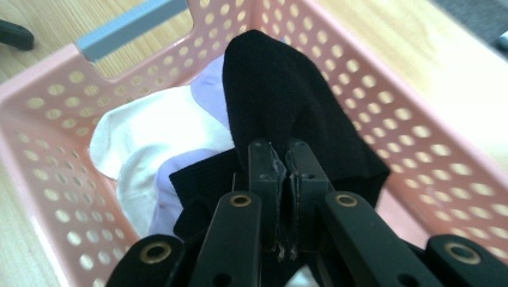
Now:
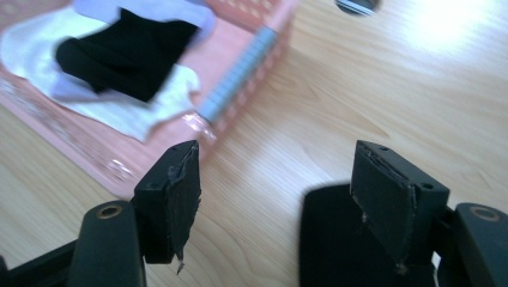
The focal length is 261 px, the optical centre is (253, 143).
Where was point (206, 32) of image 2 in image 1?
hidden
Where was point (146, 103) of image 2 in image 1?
out of view
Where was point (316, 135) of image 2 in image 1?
out of view
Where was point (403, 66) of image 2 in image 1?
out of view
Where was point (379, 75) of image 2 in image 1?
out of view
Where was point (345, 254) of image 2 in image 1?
out of view
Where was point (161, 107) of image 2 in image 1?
out of view
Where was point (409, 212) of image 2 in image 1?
on the gripper
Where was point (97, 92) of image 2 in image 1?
hidden
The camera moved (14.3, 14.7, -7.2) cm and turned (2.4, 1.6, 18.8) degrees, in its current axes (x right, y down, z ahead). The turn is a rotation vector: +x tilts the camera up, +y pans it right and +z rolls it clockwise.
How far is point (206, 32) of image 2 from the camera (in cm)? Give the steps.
Same point in image 1: hidden, so can't triangulate
Depth ~ 28.3 cm
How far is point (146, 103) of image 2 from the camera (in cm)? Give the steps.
Same point in image 1: out of view, so can't triangulate
Depth ~ 25.3 cm
